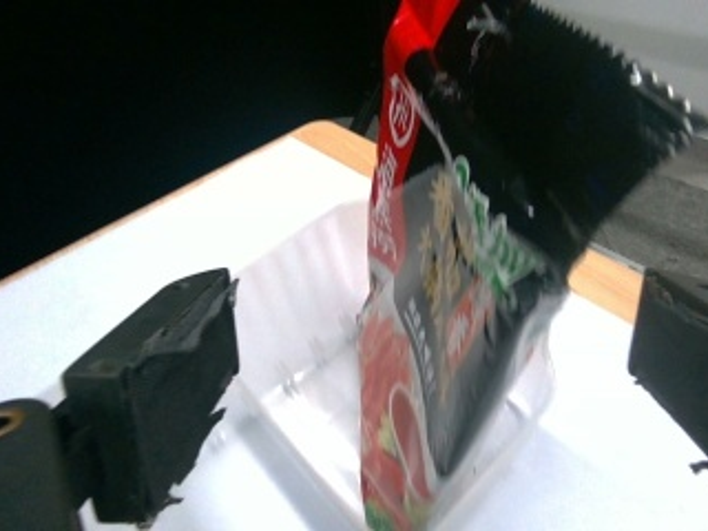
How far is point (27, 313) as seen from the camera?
0.387 m

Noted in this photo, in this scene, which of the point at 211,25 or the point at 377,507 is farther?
the point at 211,25

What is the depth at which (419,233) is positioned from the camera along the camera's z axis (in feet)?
0.644

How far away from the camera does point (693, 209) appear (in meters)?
1.210

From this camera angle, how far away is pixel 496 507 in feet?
0.752

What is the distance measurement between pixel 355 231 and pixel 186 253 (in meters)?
0.191

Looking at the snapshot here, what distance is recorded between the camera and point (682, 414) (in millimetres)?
77

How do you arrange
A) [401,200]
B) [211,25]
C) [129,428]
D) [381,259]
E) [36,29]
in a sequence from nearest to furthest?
[129,428] → [401,200] → [381,259] → [36,29] → [211,25]

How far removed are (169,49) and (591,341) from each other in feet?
3.679

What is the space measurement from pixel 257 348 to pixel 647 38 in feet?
4.794

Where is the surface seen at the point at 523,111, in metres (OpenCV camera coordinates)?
(0.035, -0.032, 0.097)

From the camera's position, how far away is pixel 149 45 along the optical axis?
1073 mm

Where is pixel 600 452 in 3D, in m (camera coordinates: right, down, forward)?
(0.128, 0.097, 0.238)

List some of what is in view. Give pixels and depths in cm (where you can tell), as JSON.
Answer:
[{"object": "clear plastic container", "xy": [290, 366]}, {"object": "snack bag", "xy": [456, 288], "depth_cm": 13.7}]

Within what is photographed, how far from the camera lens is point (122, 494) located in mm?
68

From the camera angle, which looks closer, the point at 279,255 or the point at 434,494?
the point at 434,494

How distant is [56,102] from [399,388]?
1.092 m

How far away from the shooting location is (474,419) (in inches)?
4.80
